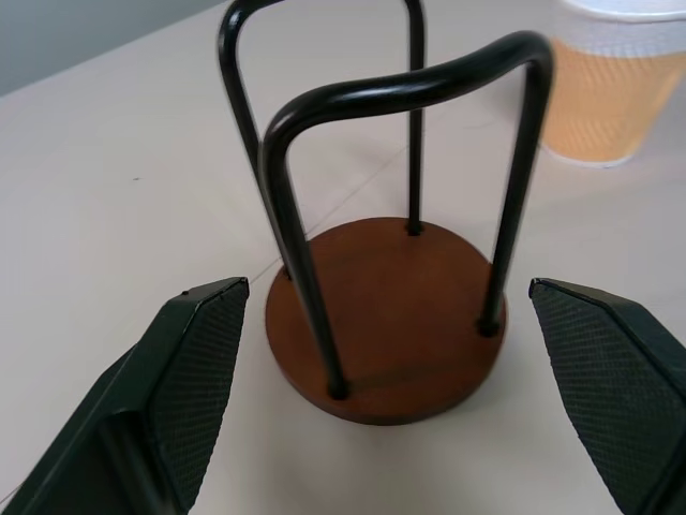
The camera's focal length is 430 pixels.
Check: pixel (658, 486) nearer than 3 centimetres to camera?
no

